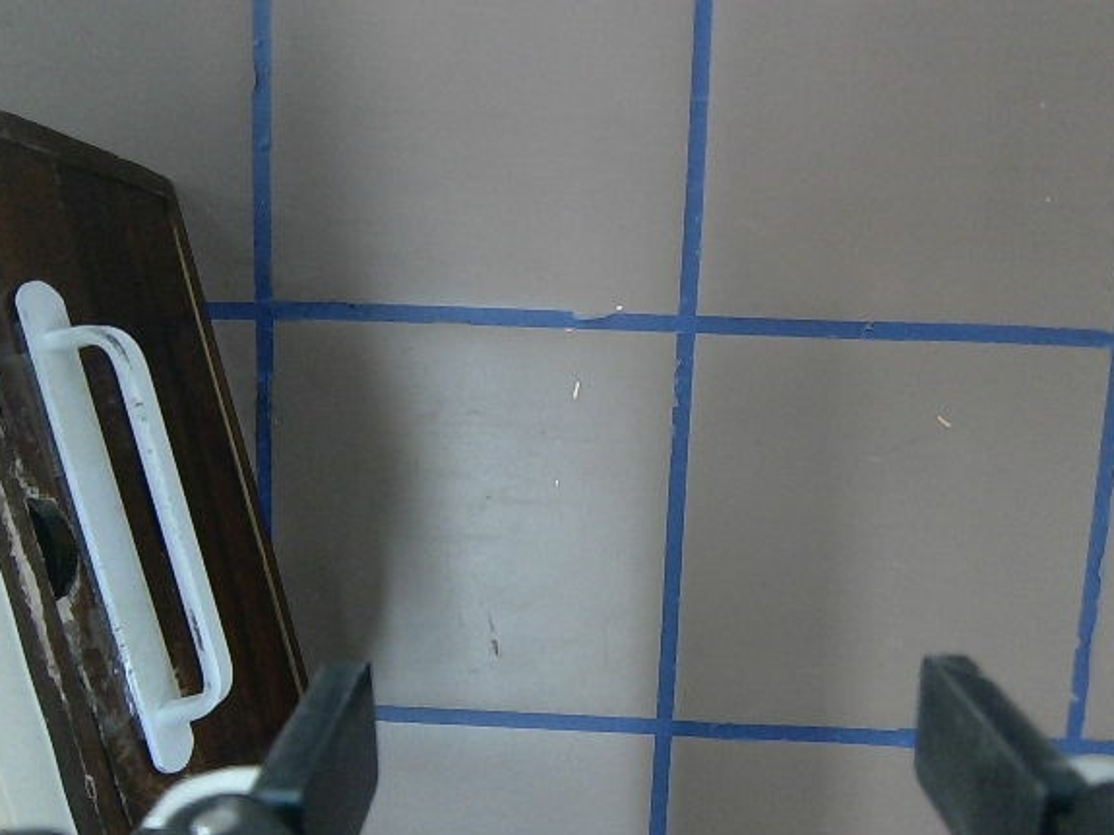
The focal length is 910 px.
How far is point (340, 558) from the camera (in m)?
0.525
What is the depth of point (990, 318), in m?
0.494
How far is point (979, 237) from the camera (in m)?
0.488
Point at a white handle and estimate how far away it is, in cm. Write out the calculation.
Location: (53, 340)
Edge pixels: (78, 326), (194, 720)
Apparent size = sqrt((194 - 78)**2 + (720 - 326)**2) = 411 px
Actual size ~ 16.3 cm
Depth = focal length * actual size / apparent size = 910 * 16.3 / 411 = 36.1 cm
